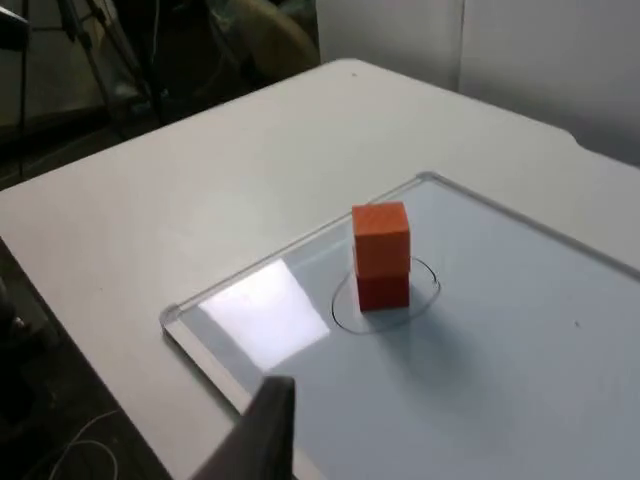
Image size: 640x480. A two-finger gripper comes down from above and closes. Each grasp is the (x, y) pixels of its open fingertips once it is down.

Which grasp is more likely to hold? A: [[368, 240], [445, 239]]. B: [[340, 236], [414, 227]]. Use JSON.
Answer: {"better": "B", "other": "finger_hits_object"}

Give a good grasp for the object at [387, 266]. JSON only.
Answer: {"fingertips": [[342, 247], [418, 242]]}

